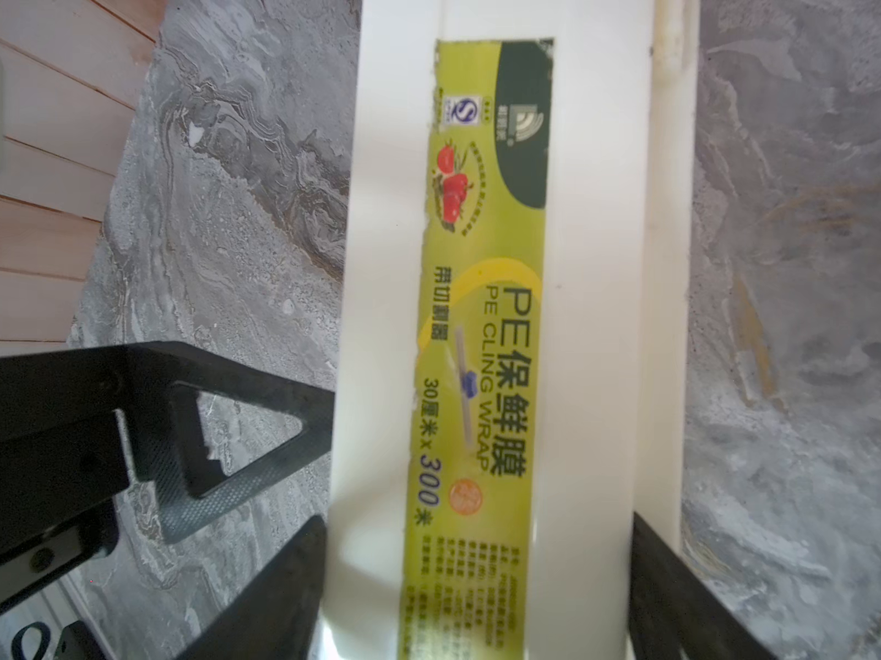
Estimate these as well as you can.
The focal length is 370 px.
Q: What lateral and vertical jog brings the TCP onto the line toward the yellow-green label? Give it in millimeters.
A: right by 0, up by 40
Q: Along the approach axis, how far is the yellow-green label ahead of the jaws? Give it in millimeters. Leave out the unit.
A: 9
